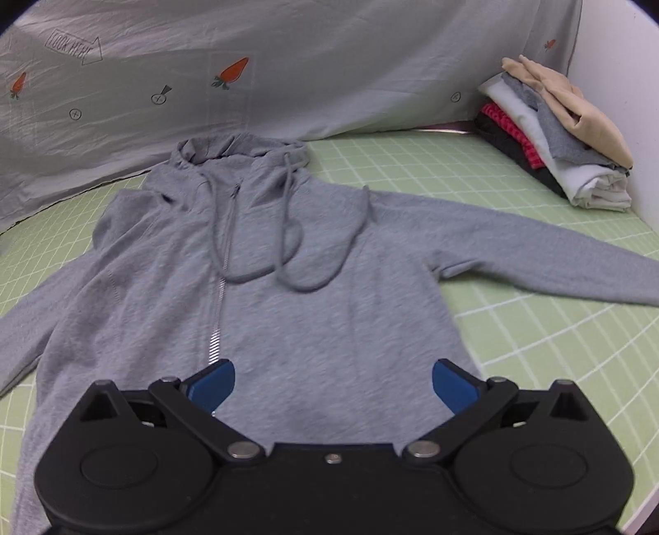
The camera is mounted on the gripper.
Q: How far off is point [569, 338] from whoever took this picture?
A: 8.2 in.
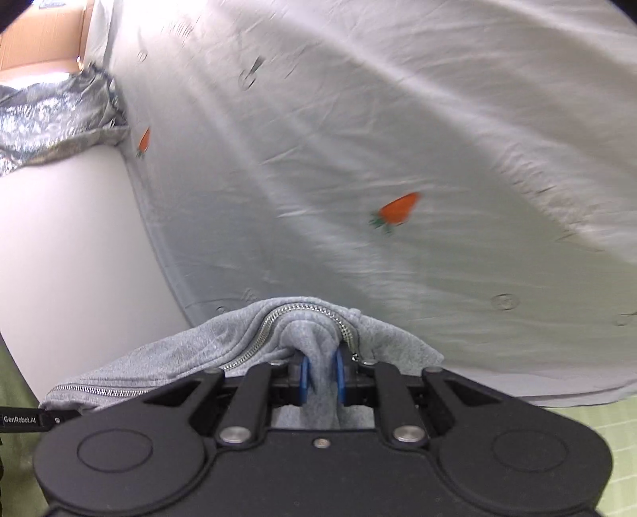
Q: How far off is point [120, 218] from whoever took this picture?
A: 18.9 in.
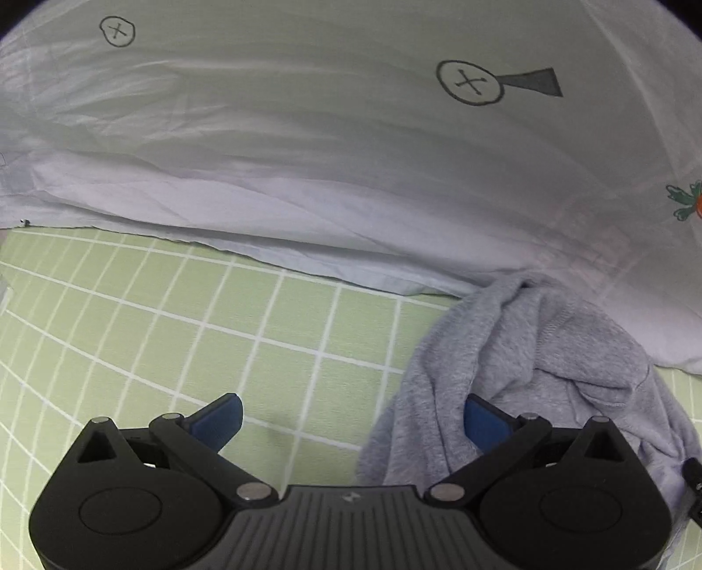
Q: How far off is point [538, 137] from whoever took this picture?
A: 4.5 in.
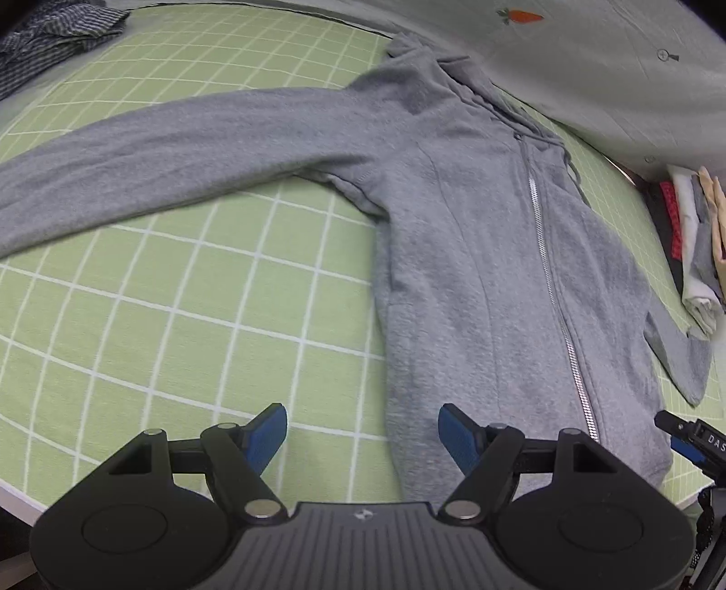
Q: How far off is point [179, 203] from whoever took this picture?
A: 7.5 in.
